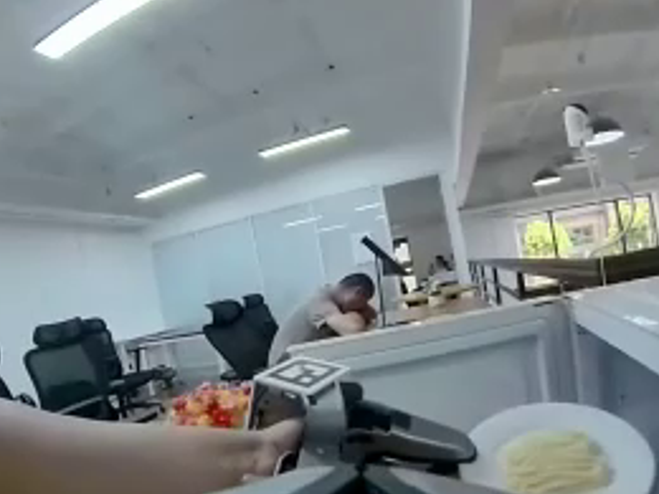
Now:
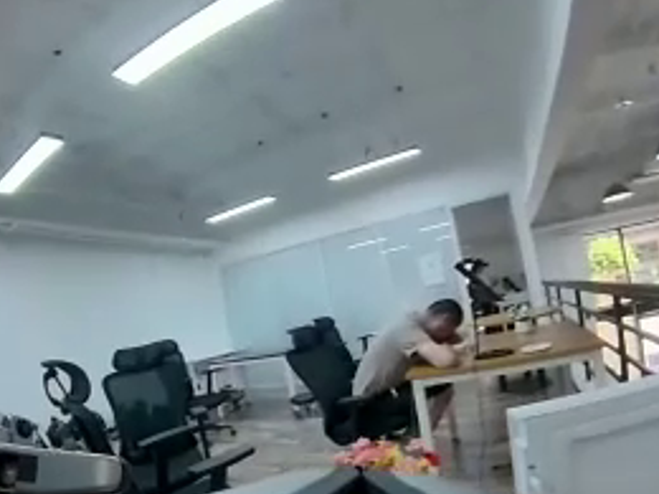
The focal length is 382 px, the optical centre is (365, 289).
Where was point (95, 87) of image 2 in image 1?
[19, 61]
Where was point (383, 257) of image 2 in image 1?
[314, 235]
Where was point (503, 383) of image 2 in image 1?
hidden
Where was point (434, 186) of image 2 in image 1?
[363, 165]
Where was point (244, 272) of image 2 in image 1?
[176, 249]
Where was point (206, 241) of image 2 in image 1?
[136, 218]
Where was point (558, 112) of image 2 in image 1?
[472, 96]
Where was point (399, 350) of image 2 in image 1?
[309, 323]
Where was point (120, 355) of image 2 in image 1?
[41, 331]
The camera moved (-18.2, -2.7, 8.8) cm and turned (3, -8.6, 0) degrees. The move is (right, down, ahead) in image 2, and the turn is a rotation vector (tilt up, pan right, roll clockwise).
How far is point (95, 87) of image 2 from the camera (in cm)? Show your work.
In image 1: (19, 61)
Lens distortion: too large to triangulate
Estimated depth ≈ 303.0 cm
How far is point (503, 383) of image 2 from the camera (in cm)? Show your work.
In image 1: hidden, so can't triangulate
Estimated depth ≈ 363.9 cm
